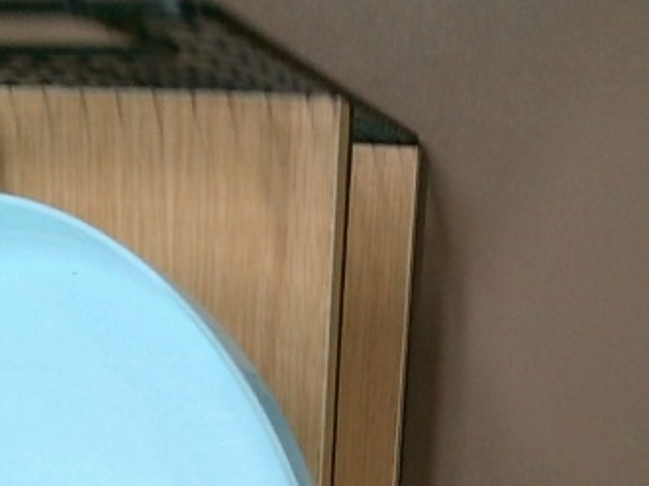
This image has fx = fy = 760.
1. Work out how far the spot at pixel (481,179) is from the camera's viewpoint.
Around 37.6 cm.
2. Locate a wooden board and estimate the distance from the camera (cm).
(124,194), 25.1 cm
